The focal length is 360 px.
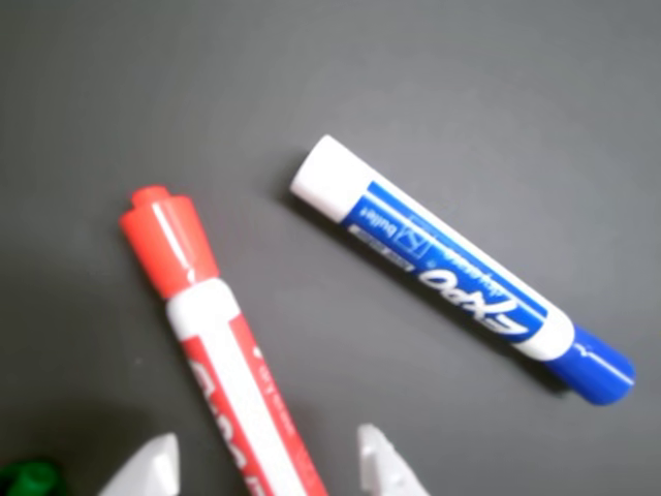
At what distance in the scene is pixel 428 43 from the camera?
0.117 metres

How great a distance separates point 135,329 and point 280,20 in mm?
102

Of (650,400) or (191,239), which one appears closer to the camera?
(191,239)

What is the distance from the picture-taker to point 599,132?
0.407 ft

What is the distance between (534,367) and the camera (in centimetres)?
11.9

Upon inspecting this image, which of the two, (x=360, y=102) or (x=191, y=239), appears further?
(x=360, y=102)

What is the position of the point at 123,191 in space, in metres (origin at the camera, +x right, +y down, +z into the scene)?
(-0.059, -0.018, 0.104)

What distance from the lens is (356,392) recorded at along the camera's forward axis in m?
0.111

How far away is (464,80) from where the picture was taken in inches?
4.65

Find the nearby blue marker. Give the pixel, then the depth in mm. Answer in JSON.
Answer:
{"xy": [454, 279], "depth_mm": 100}

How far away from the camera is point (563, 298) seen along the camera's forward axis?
121mm

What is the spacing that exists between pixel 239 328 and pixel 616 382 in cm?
11.1

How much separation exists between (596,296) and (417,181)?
7.4cm

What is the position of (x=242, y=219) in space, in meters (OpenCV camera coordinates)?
(-0.026, -0.010, 0.108)

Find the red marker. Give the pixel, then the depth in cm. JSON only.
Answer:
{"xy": [222, 362], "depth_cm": 8.9}

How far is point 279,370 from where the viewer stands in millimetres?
108

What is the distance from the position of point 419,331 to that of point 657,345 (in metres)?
0.089

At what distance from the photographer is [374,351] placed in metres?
0.112
